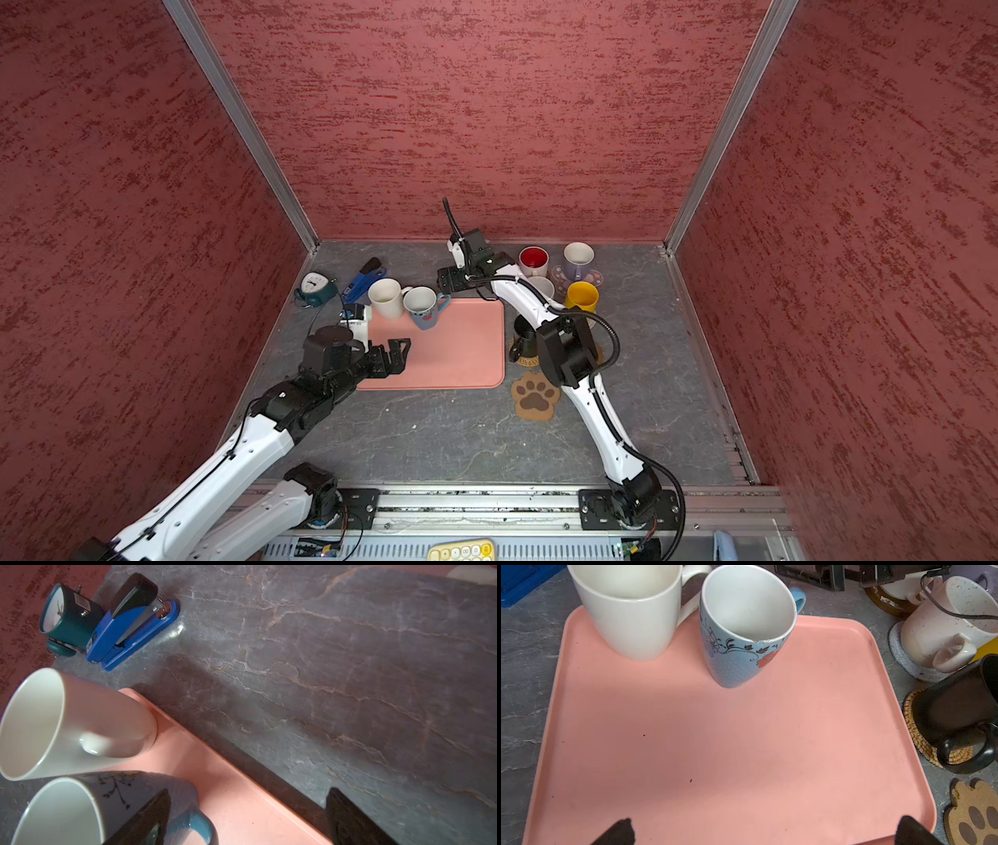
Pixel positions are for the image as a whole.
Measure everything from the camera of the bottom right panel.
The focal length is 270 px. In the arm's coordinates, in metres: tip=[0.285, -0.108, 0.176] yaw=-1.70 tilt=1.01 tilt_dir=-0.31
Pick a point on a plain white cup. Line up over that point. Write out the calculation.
Plain white cup: pixel (626, 589)
Going straight down, the gripper lands at: (709, 840)
Error right in the image ~ -0.106 m
Error up in the image ~ 0.202 m
Image right, in the arm's axes = (cos(yaw), sin(yaw)) = (cos(-1.70), sin(-1.70)) = (-0.129, -0.992)
Image up, in the arm's axes = (-sin(yaw), cos(yaw)) = (0.992, -0.129)
Move = error right * image right + error up * image up = -0.106 * (-0.129, -0.992) + 0.202 * (0.992, -0.129) = (0.214, 0.079) m
Target = tip + move = (0.285, -0.108) + (0.214, 0.079) = (0.499, -0.029) m
Distance to move = sqrt(0.214**2 + 0.079**2) = 0.228 m
Already lined up (within 0.02 m)? 0.228 >= 0.02, so no
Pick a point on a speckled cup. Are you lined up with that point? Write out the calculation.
Speckled cup: pixel (949, 626)
Going straight down, the gripper lands at: (709, 840)
Error right in the image ~ 0.267 m
Error up in the image ~ 0.215 m
Image right, in the arm's axes = (cos(yaw), sin(yaw)) = (cos(-1.70), sin(-1.70)) = (-0.129, -0.992)
Image up, in the arm's axes = (-sin(yaw), cos(yaw)) = (0.992, -0.129)
Move = error right * image right + error up * image up = 0.267 * (-0.129, -0.992) + 0.215 * (0.992, -0.129) = (0.179, -0.293) m
Target = tip + move = (0.285, -0.108) + (0.179, -0.293) = (0.464, -0.401) m
Distance to move = sqrt(0.179**2 + (-0.293)**2) = 0.343 m
Lined up (within 0.02 m)? 0.343 >= 0.02, so no
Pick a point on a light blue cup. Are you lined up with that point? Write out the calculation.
Light blue cup: pixel (744, 626)
Going straight down, the gripper lands at: (709, 840)
Error right in the image ~ 0.014 m
Error up in the image ~ 0.180 m
Image right, in the arm's axes = (cos(yaw), sin(yaw)) = (cos(-1.70), sin(-1.70)) = (-0.129, -0.992)
Image up, in the arm's axes = (-sin(yaw), cos(yaw)) = (0.992, -0.129)
Move = error right * image right + error up * image up = 0.014 * (-0.129, -0.992) + 0.180 * (0.992, -0.129) = (0.177, -0.037) m
Target = tip + move = (0.285, -0.108) + (0.177, -0.037) = (0.462, -0.145) m
Distance to move = sqrt(0.177**2 + (-0.037)**2) = 0.181 m
Lined up (within 0.02 m)? 0.181 >= 0.02, so no
